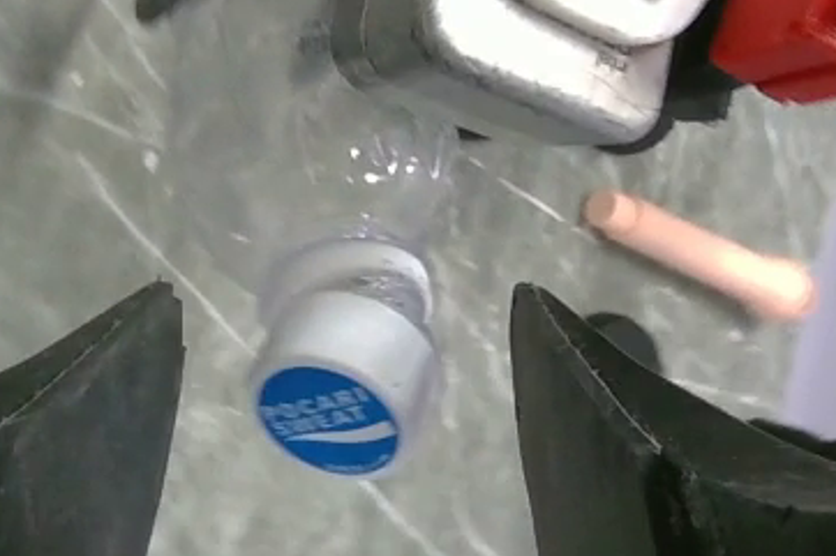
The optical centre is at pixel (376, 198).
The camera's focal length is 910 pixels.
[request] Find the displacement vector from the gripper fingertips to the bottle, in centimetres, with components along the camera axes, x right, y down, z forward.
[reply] (-0.7, -2.2, 1.9)
